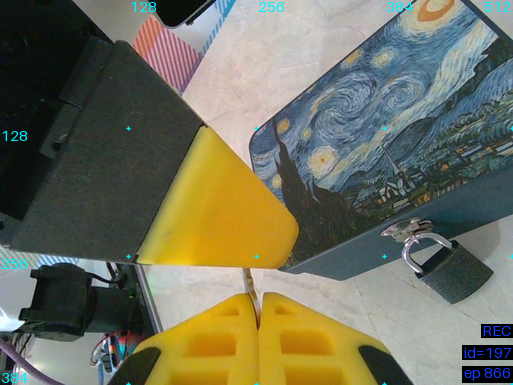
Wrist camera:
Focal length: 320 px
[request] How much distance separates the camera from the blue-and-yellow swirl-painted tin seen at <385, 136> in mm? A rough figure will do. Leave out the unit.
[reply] 184
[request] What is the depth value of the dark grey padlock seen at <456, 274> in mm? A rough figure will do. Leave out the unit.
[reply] 183
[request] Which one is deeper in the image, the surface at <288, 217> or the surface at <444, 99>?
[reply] surface at <444, 99>
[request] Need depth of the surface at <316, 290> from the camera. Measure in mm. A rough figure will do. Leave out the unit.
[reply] 271
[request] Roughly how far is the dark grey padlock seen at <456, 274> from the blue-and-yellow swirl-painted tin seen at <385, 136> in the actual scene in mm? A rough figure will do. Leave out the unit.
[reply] 91
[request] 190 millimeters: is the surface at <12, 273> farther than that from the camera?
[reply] yes
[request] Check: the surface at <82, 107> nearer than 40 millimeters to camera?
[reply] no
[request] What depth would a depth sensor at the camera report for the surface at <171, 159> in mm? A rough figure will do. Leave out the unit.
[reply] 72
